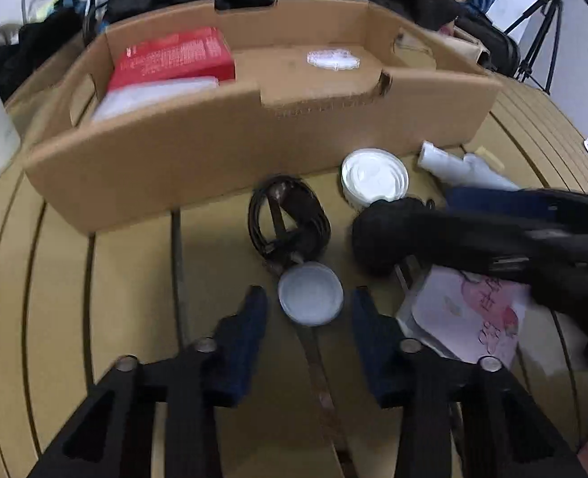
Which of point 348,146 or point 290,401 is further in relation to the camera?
point 348,146

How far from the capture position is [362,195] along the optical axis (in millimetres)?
147

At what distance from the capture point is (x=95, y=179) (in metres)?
0.106

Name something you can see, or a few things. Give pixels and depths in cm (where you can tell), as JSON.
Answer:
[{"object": "worktop", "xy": [108, 296], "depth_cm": 12.1}, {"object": "black tripod", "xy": [547, 27]}]

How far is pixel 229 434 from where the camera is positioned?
0.097 m

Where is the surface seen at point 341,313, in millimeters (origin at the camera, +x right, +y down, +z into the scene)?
(23, 36, 129)

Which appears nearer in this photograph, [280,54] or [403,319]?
[403,319]

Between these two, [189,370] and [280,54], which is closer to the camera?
[189,370]

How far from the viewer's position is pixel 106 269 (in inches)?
5.06

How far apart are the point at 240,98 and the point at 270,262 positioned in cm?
7.7

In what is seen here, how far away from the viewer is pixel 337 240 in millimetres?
148

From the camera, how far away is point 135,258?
0.134 meters

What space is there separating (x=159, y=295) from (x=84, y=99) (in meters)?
0.257

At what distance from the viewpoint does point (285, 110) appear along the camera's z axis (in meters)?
0.118

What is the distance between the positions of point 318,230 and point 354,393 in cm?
8.1

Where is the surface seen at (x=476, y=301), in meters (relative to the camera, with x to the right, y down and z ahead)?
(0.089, 0.032, 0.112)

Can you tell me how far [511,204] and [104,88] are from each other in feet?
1.025

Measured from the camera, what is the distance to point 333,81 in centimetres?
22.8
